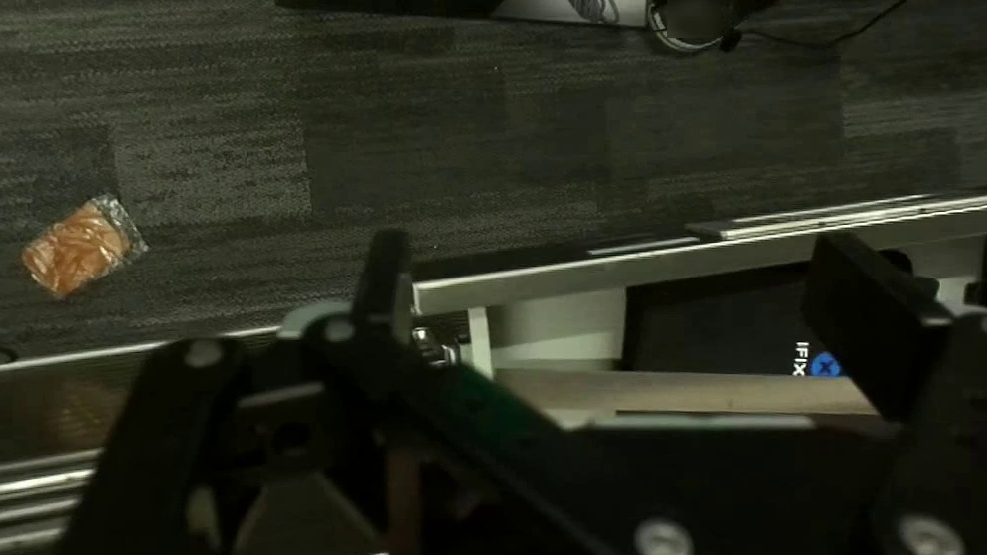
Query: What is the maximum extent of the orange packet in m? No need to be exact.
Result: 0.2 m
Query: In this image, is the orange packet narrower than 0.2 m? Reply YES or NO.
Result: YES
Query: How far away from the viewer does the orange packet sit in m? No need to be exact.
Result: 1.3 m
